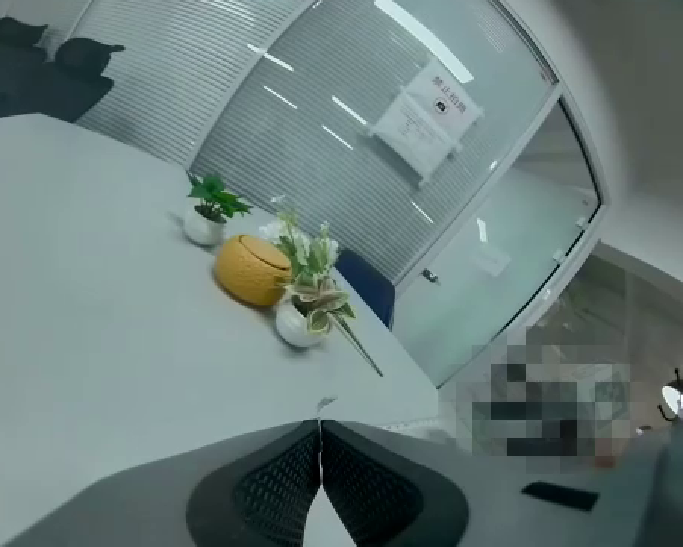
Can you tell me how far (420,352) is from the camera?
181.3cm

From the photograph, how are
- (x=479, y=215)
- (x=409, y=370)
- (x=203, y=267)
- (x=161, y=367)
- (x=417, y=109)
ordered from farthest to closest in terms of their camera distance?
1. (x=479, y=215)
2. (x=417, y=109)
3. (x=409, y=370)
4. (x=203, y=267)
5. (x=161, y=367)

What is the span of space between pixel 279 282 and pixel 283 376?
10.8 cm

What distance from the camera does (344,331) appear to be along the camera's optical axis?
389mm

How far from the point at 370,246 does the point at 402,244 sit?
0.160 m

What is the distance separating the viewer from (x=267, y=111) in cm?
81.1

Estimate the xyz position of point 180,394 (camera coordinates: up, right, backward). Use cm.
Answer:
(-7.9, -10.7, -11.7)

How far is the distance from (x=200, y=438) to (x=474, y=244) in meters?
2.185

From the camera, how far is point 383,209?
40.50 inches

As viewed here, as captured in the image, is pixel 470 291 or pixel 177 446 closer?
pixel 177 446

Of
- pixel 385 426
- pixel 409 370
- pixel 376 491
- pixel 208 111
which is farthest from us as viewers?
pixel 208 111

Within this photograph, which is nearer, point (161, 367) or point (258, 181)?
point (161, 367)

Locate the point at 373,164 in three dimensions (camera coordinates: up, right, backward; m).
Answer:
(0.465, 0.138, -0.952)

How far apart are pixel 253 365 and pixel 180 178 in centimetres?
57.1

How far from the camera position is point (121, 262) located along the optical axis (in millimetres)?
168

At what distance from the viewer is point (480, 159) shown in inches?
39.78

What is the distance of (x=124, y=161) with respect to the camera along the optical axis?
1.171 feet

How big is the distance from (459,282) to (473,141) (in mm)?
1170

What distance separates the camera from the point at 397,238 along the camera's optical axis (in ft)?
3.575

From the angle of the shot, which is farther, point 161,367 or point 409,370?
point 409,370

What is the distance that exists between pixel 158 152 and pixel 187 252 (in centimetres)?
91.2

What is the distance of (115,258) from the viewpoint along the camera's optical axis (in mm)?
166

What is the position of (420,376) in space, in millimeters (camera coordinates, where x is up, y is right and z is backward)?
(-219, 175, -456)
